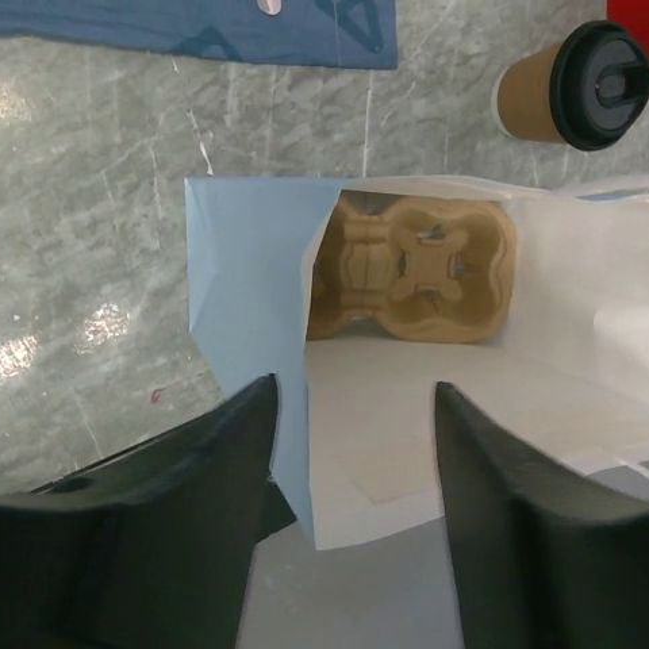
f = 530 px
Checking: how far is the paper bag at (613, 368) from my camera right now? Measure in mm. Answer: I'd estimate 302 mm.
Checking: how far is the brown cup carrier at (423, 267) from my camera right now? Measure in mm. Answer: I'd estimate 388 mm.
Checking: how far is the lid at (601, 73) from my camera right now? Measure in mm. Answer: I'd estimate 376 mm.
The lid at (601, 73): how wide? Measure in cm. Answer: Probably around 8.1 cm.
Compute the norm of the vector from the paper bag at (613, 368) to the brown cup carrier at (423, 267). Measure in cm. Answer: Close to 14.9 cm.
